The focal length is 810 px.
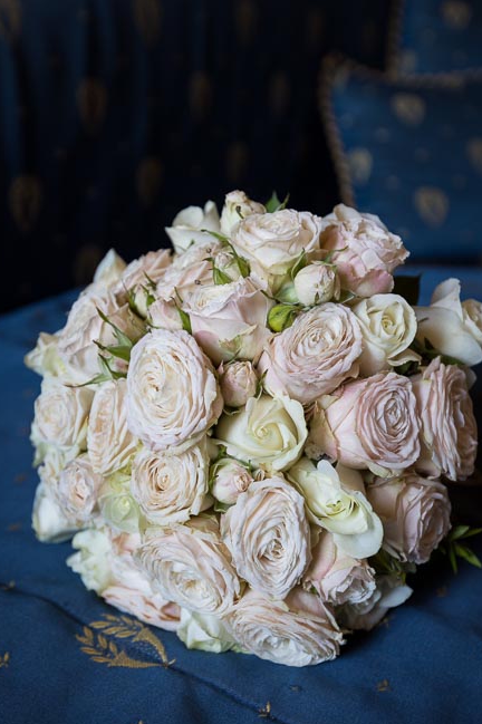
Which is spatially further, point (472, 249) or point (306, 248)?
point (472, 249)

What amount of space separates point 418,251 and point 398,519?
1154mm

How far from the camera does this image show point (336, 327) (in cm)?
56

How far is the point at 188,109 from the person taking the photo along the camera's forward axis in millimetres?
1717

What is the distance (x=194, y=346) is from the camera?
1.83 ft

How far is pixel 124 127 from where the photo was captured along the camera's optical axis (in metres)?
1.60

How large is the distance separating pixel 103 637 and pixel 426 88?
1.43 m

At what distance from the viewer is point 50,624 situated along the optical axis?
67 centimetres

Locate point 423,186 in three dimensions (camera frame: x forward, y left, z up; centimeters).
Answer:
(167, -37, 36)

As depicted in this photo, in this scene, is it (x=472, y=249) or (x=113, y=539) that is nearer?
(x=113, y=539)

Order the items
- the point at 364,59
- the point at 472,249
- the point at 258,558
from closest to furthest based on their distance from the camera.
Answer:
the point at 258,558 → the point at 472,249 → the point at 364,59

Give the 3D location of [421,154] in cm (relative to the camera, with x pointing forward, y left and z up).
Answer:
(168, -37, 42)

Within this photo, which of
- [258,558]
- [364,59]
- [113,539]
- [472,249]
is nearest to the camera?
[258,558]

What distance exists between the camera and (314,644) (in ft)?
1.91

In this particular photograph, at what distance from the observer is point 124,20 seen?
5.11 feet

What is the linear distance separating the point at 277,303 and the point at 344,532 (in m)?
0.17

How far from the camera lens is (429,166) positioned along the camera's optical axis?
1675 mm

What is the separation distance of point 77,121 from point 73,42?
13 centimetres

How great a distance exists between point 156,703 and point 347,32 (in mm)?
1794

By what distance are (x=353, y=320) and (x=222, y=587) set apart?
21 cm

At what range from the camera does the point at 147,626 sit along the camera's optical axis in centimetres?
67

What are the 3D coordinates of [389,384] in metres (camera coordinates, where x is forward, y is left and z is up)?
(0.57, -0.10, -0.02)

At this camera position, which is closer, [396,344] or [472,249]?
[396,344]
